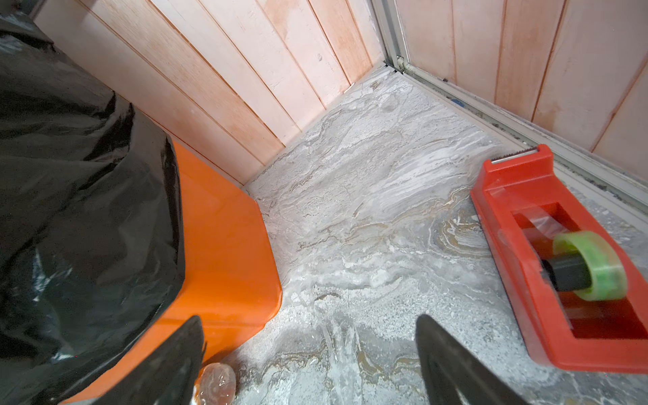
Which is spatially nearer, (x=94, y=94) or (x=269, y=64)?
(x=94, y=94)

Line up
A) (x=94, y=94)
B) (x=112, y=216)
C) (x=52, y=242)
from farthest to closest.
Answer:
1. (x=94, y=94)
2. (x=112, y=216)
3. (x=52, y=242)

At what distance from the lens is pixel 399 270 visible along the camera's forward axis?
10.44 inches

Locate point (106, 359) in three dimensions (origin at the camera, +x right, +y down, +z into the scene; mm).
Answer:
(-182, 137, 204)

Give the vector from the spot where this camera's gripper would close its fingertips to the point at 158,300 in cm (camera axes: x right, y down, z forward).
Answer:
(-12.6, 3.1, 10.0)

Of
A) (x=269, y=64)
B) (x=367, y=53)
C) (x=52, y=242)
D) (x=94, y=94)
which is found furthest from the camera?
(x=367, y=53)

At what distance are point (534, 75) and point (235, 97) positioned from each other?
1.424ft

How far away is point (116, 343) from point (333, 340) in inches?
8.54

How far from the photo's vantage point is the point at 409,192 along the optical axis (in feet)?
0.97

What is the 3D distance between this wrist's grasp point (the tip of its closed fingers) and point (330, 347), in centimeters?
21.5

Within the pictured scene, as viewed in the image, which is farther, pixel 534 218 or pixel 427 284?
pixel 427 284

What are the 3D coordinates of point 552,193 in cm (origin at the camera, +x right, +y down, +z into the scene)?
(19.7, -0.4, 18.1)

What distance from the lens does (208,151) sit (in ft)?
1.56

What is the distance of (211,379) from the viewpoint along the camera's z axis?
0.29 meters

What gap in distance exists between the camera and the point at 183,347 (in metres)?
0.08

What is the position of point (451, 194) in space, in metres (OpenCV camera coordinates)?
(0.171, -0.005, 0.267)

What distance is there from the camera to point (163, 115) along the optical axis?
1.348 feet

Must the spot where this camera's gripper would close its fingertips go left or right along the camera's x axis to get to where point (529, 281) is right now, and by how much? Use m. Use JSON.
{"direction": "right", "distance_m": 0.153}

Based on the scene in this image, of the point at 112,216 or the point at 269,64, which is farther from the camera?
the point at 269,64

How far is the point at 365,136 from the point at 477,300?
0.26 m

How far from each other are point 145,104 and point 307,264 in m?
0.38

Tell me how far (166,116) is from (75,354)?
1.168 feet

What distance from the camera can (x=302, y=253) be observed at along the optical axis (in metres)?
0.35

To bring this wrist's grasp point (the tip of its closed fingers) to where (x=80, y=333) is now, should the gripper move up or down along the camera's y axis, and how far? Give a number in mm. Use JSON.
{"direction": "down", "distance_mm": 42}

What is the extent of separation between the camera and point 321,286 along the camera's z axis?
0.31m

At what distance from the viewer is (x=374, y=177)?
0.34 metres

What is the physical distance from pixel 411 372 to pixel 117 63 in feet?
1.79
